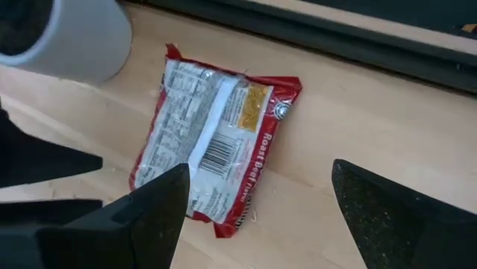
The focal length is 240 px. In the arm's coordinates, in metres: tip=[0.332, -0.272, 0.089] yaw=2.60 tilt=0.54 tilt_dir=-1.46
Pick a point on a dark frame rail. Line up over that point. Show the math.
Dark frame rail: pixel (313, 37)
Where the gripper would land: (289, 163)
Error right in the image ≈ 0.021 m
Error up in the image ≈ 0.095 m
Image right, in the arm's axes = (cos(yaw), sin(yaw)) = (cos(2.60), sin(2.60)) = (-0.857, 0.516)
Image up, in the arm's axes = (-sin(yaw), cos(yaw)) = (-0.516, -0.857)
Move = error right * image right + error up * image up = 0.021 * (-0.857, 0.516) + 0.095 * (-0.516, -0.857) = (-0.067, -0.071) m
New position = tip + move = (0.332, -0.272) + (-0.067, -0.071) = (0.265, -0.343) m
Length of the move = sqrt((-0.067)^2 + (-0.071)^2) = 0.098 m
Lined up to begin with (within 0.02 m)? 0.098 >= 0.02, so no
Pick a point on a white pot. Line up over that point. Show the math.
White pot: pixel (71, 37)
Where the gripper would land: (289, 163)
Error right in the image ≈ -0.166 m
Error up in the image ≈ 0.101 m
Image right, in the arm's axes = (cos(yaw), sin(yaw)) = (cos(2.60), sin(2.60)) = (-0.857, 0.516)
Image up, in the arm's axes = (-sin(yaw), cos(yaw)) = (-0.516, -0.857)
Move = error right * image right + error up * image up = -0.166 * (-0.857, 0.516) + 0.101 * (-0.516, -0.857) = (0.090, -0.172) m
New position = tip + move = (0.332, -0.272) + (0.090, -0.172) = (0.422, -0.444) m
Length of the move = sqrt(0.090^2 + (-0.172)^2) = 0.194 m
Lined up to begin with (within 0.02 m)? 0.194 >= 0.02, so no
